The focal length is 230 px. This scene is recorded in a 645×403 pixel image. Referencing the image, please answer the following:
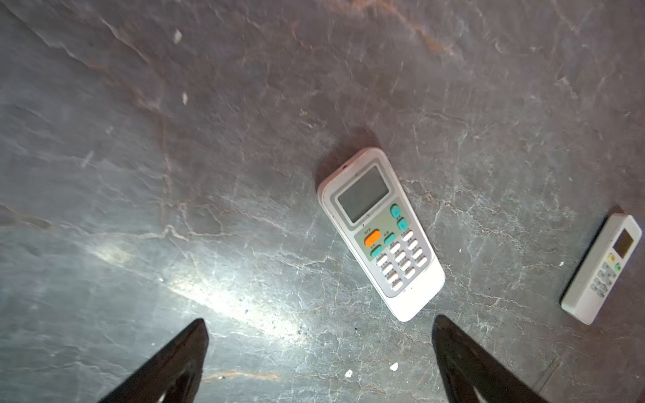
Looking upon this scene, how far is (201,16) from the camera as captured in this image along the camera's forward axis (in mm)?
124

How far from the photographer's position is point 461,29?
0.175 m

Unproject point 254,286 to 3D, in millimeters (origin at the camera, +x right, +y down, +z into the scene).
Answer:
(-46, 57, 160)

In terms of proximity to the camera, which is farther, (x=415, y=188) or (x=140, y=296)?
(x=415, y=188)

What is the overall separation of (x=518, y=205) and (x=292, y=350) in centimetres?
25.4

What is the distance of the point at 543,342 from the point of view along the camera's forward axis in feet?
0.958

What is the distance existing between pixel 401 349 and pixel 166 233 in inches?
8.62

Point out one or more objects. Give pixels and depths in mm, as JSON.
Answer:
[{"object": "orange-button remote", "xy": [380, 233], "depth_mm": 167}]

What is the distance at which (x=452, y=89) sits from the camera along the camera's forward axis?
18.2cm

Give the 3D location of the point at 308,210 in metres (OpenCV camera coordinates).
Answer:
(-0.008, 0.007, 0.164)

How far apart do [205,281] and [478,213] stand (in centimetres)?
23.9

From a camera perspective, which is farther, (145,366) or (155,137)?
(155,137)

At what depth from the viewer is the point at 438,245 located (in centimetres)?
20.8

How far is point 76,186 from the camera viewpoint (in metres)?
0.120

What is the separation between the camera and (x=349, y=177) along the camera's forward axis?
15.3 centimetres

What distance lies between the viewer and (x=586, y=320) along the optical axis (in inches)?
11.15

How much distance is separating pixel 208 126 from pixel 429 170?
0.552 ft

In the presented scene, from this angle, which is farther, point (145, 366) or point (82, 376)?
point (82, 376)
